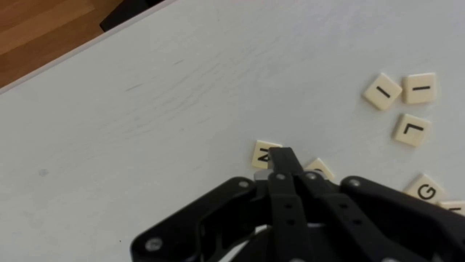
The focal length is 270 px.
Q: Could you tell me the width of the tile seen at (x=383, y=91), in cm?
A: about 1.8 centimeters
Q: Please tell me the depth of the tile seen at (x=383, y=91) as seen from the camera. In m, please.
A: about 0.176 meters
